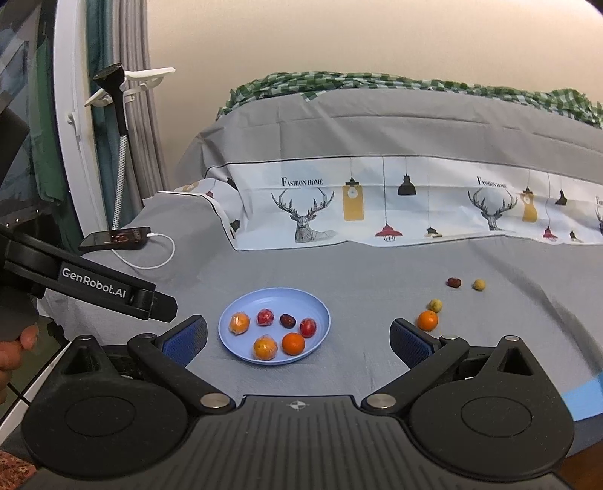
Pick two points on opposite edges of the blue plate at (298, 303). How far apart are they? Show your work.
Actual span ≈ 19.7 cm
Edges: (218, 326), (329, 326)
Apparent span = 329 − 218 = 111 px
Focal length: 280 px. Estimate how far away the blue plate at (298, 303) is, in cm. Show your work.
Depth = focal length × actual span / apparent span = 280 × 19.7 / 111 = 49.7 cm
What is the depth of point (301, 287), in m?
0.612
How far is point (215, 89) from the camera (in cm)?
94.8
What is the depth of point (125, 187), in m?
0.924
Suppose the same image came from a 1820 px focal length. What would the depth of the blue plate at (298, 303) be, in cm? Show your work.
Depth = focal length × actual span / apparent span = 1820 × 19.7 / 111 = 323.0 cm
